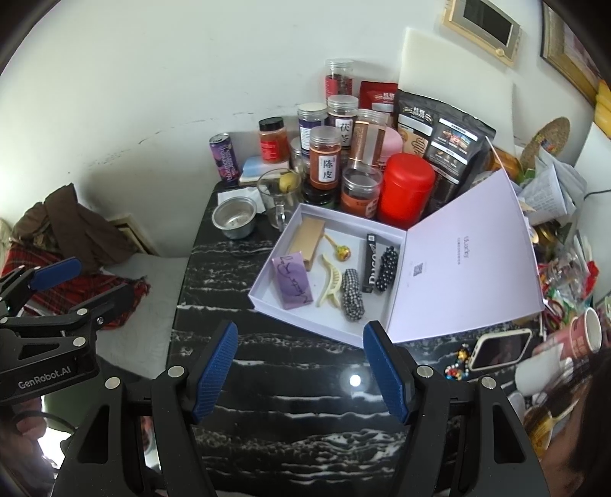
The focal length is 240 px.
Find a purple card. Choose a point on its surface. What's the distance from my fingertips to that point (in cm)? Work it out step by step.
Where the fingertips would meet: at (303, 325), depth: about 12.9 cm
Purple card: at (291, 275), depth: about 39.7 cm
Forward = object depth - fingertip depth = 39.7 - 12.9 = 26.8 cm
Right of the fingertips: about -1.7 cm
Down from the fingertips: about -1.2 cm
Straight-line distance = sqrt(forward^2 + right^2 + down^2) = sqrt(26.8^2 + (-1.7)^2 + (-1.2)^2) = 26.9 cm
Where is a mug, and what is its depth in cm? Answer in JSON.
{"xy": [278, 187], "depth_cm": 57.6}
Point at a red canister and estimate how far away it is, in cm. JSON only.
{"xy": [408, 183], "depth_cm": 37.6}
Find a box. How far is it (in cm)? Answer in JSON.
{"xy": [467, 264], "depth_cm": 23.0}
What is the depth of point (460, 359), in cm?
32.0
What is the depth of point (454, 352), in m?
0.333
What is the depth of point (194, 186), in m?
0.665
